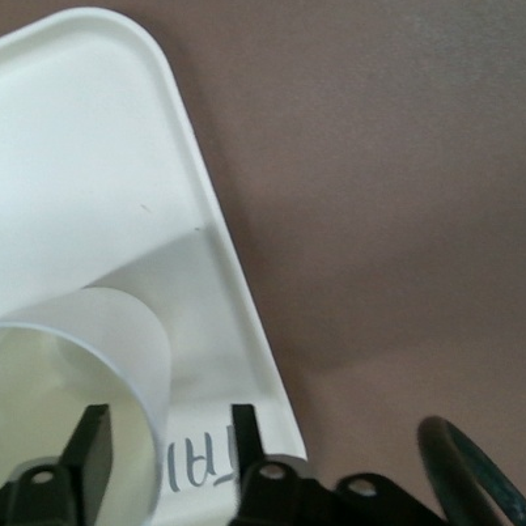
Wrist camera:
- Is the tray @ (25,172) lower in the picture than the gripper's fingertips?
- No.
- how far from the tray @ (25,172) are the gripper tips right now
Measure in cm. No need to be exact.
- I estimate 12 cm.
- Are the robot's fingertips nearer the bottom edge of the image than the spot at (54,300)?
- Yes.
